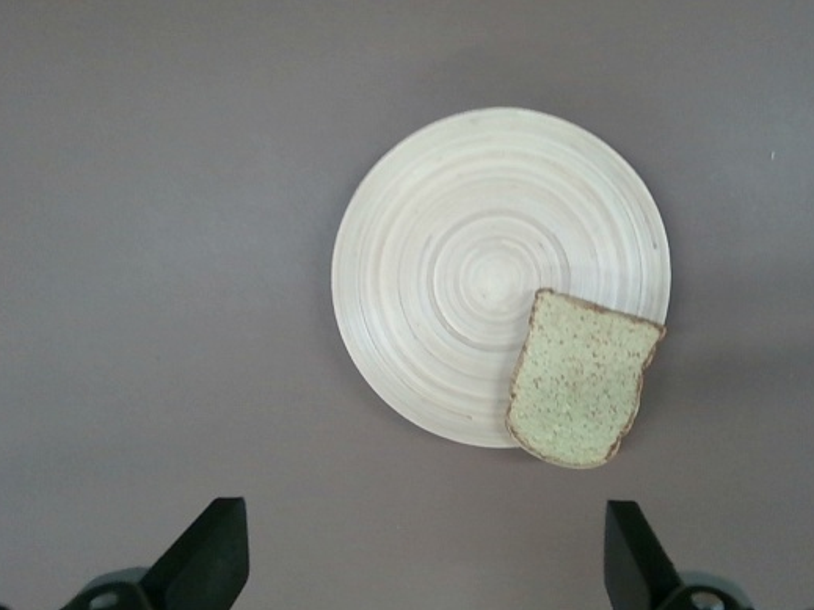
Would the toast get closer to the centre if the camera's view shifted right?
A. no
B. yes
B. yes
Moving the toast the greatest distance sideways to touch a side border, which border, right or left, would it touch?
A. right
B. left
B. left
